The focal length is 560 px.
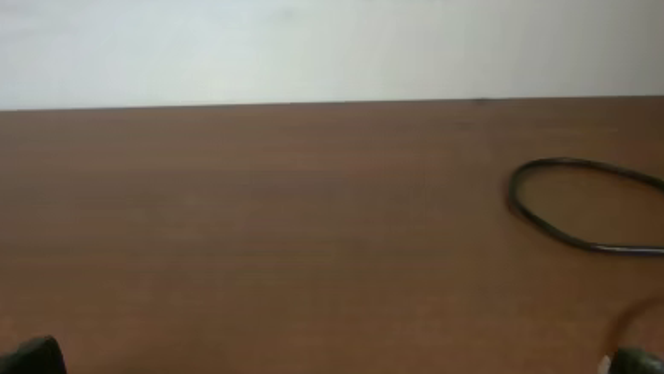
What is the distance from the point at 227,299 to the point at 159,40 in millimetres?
358

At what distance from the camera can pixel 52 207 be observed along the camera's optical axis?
467 mm

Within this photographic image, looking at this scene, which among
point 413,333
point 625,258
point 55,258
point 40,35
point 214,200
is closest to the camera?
point 413,333

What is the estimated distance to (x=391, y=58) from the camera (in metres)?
0.602

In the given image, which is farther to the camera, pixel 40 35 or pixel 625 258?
pixel 40 35

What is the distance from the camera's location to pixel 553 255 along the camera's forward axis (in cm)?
38.2

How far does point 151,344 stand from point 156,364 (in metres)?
0.017

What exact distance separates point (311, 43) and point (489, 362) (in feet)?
1.309

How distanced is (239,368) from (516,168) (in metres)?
0.298

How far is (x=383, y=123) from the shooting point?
0.576 meters

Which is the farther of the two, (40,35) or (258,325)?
(40,35)

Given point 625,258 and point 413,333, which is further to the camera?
point 625,258

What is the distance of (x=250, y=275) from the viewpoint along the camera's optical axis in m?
0.381

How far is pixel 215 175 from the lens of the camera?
0.501m

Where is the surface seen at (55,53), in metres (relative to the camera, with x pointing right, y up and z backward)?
(-0.310, 0.150, -0.618)

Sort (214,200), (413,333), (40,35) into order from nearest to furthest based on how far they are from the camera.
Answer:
1. (413,333)
2. (214,200)
3. (40,35)

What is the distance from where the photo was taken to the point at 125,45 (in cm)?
60.8

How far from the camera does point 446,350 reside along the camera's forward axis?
1.039 feet

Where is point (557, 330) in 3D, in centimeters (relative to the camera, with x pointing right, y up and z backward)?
(13.2, -8.4, -32.5)

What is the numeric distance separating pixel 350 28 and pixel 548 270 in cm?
33.6

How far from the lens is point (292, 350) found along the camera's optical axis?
1.059ft

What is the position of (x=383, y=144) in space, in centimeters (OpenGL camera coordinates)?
(5.0, 4.1, -53.5)

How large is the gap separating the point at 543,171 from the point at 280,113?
0.282 meters
